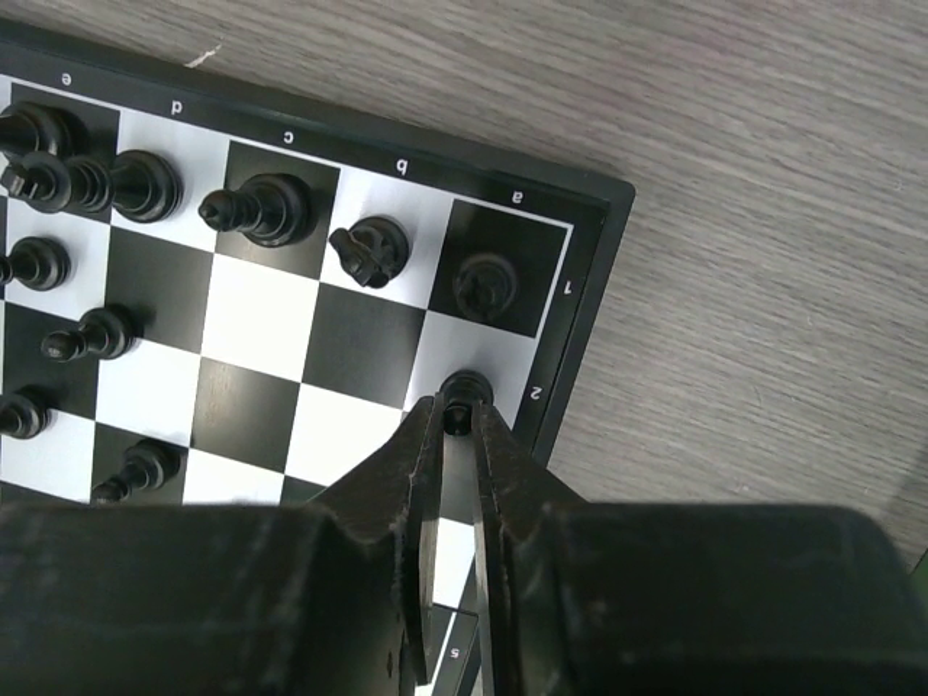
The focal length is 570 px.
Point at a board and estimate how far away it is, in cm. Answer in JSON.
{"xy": [271, 369], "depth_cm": 16.7}
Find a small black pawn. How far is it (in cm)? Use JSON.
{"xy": [105, 334], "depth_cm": 16.0}
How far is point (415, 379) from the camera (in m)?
0.164
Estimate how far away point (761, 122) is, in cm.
15.3
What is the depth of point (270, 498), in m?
0.178
